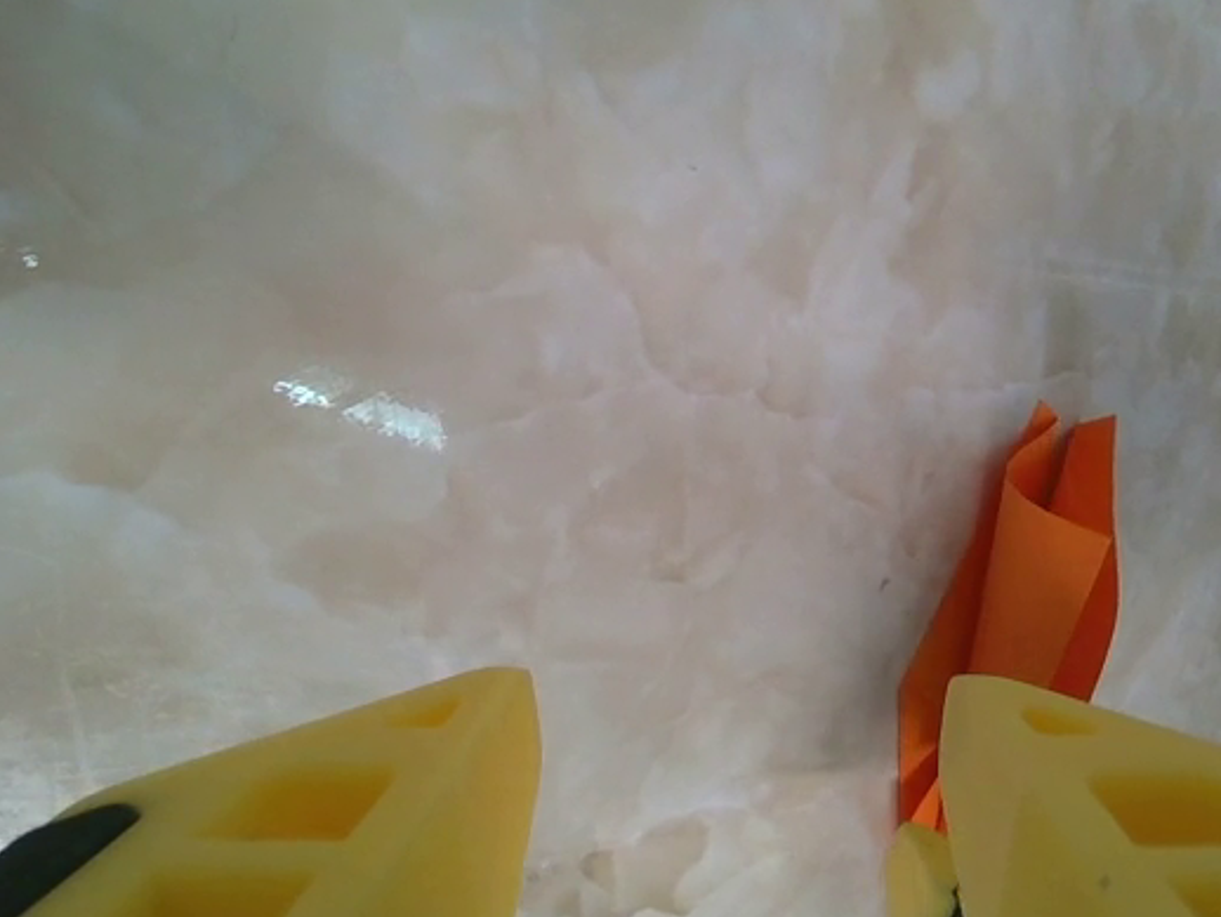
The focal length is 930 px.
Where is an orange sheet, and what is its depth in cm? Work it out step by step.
Location: (1028, 599)
Edges: (946, 592), (1103, 661)
Span in pixels = √((1103 − 946)² + (661 − 592)²) = 171 px
Real span ≈ 4.8 cm
Distance from the camera = focal length × real span / span in pixels = 930 × 4.8 / 171 = 26.1 cm
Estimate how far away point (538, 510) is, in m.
0.175
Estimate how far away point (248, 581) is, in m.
0.142
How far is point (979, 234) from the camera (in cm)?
25.2
